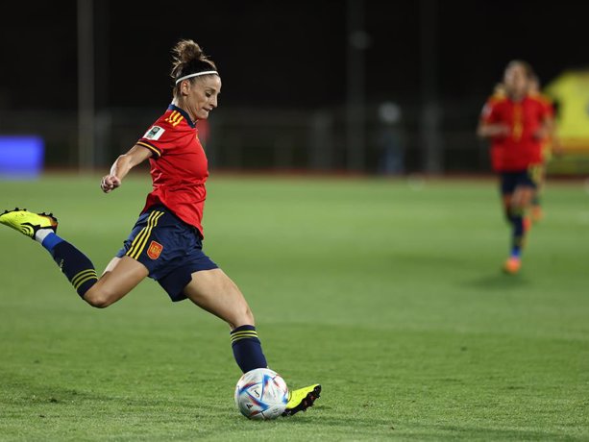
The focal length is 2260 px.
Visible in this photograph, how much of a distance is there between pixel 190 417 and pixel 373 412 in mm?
1104

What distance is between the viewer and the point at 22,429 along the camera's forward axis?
12144 mm

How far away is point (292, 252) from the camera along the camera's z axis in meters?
32.7

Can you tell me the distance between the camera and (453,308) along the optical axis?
73.4 feet

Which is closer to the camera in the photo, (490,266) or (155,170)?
(155,170)

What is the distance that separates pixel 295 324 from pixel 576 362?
14.1ft

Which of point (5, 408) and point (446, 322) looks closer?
point (5, 408)

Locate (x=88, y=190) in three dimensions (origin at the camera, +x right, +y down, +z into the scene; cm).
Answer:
(-593, -87, 6514)

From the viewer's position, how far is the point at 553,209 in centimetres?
5055

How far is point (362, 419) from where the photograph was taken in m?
12.8

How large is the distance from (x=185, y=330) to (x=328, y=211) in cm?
2930

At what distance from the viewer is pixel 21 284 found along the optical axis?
83.6ft

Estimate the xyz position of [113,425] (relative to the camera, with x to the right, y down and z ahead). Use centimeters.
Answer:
(-99, 112, 1239)

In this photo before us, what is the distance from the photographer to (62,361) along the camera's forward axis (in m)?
16.6

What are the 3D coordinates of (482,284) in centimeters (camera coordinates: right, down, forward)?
(217, 74, 2604)

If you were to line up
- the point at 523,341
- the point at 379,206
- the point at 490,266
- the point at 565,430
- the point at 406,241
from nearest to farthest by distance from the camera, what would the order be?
the point at 565,430 → the point at 523,341 → the point at 490,266 → the point at 406,241 → the point at 379,206

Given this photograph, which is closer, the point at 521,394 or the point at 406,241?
the point at 521,394

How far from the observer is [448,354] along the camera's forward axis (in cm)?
1739

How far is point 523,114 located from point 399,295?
535 centimetres

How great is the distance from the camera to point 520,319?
21.0 meters

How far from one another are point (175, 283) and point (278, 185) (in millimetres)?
60839

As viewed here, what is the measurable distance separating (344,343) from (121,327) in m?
2.52

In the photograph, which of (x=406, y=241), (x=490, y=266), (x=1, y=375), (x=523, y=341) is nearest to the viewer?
(x=1, y=375)
